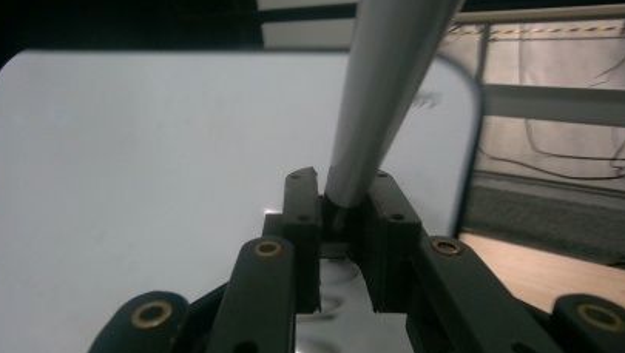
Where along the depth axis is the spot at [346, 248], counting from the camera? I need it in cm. 9.5
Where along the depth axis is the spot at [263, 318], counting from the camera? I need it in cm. 5.2
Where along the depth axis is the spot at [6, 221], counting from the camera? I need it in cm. 21.2
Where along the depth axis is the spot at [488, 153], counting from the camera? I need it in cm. 168.3
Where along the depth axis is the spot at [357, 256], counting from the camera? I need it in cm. 9.4
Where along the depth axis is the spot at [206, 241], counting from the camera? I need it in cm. 14.3
